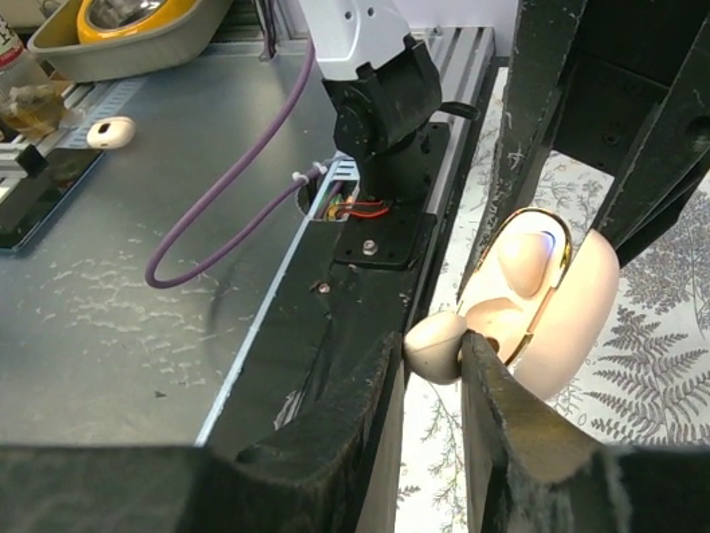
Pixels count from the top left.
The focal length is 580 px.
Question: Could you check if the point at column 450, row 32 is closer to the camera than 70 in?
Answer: yes

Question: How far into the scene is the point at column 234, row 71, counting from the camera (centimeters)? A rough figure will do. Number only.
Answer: 81

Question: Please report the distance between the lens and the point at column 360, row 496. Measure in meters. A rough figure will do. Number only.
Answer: 0.07

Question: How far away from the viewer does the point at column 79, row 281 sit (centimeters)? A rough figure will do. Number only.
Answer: 60

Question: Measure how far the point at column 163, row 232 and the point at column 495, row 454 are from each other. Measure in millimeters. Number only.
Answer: 587

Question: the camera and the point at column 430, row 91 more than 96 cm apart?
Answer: no

